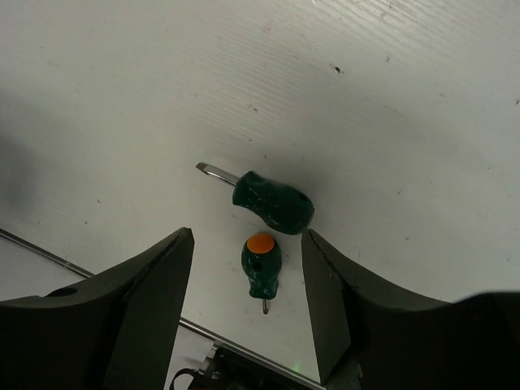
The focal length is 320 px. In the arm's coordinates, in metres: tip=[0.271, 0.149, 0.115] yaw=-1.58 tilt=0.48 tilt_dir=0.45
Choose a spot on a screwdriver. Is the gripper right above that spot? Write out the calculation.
Screwdriver: pixel (284, 207)
Where the gripper would land: (283, 161)
Offset right in the picture ~ 0.006 m
Offset up in the picture ~ -0.024 m
Picture right, in the arm's axes = (cos(yaw), sin(yaw)) = (cos(-1.58), sin(-1.58)) = (-0.009, -1.000)
Picture up, in the arm's axes = (-sin(yaw), cos(yaw)) = (1.000, -0.009)
Move = offset right * picture right + offset up * picture up = 0.006 * (-0.009, -1.000) + (-0.024) * (1.000, -0.009) = (-0.024, -0.006) m
New position = tip + move = (0.271, 0.149) + (-0.024, -0.006) = (0.247, 0.143) m
Length of the move = sqrt((-0.024)**2 + (-0.006)**2) = 0.025 m
Lined up (within 0.02 m)? 0.025 >= 0.02, so no
